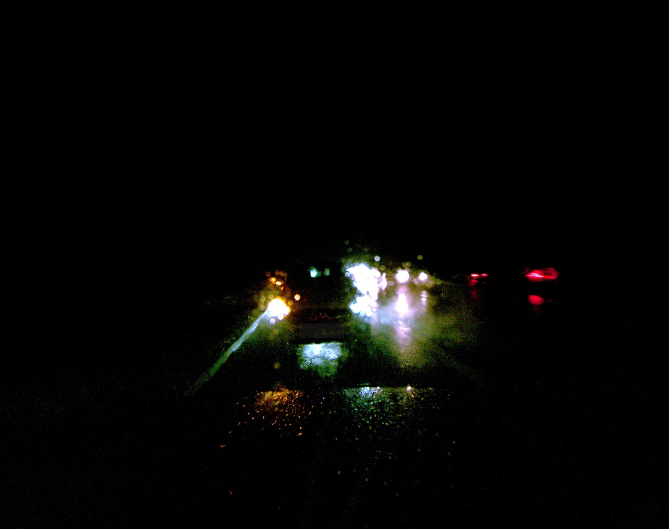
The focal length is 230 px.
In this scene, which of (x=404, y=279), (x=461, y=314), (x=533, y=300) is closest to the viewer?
(x=461, y=314)

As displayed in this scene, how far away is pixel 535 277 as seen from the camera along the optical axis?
17377mm

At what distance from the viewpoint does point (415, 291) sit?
52.6 feet

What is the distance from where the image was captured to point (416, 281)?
16.1 meters

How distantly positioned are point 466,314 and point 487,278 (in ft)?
86.2

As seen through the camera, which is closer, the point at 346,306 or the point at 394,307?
the point at 346,306

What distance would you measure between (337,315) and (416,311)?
8.06 feet

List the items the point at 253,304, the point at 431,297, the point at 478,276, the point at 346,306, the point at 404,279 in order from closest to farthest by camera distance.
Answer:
the point at 346,306
the point at 253,304
the point at 431,297
the point at 404,279
the point at 478,276

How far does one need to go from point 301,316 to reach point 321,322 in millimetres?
336

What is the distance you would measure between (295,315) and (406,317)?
3599mm

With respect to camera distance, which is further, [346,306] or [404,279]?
[404,279]

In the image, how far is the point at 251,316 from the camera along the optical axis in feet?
23.0

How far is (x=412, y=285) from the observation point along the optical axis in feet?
52.7

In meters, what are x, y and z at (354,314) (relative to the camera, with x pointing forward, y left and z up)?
(3.96, -0.32, -0.79)

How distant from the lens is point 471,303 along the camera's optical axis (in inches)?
166

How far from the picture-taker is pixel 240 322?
20.2 feet

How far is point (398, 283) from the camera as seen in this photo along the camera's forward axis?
16676 millimetres

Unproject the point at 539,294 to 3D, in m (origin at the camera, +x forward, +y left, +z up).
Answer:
(12.30, -10.68, -1.43)

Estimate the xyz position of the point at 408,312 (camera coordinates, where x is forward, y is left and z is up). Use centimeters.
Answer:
(584, -180, -113)

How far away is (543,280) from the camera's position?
16763mm

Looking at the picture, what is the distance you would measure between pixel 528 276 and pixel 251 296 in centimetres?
2003

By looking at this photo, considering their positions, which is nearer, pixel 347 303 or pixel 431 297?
pixel 347 303

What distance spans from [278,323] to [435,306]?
6850mm
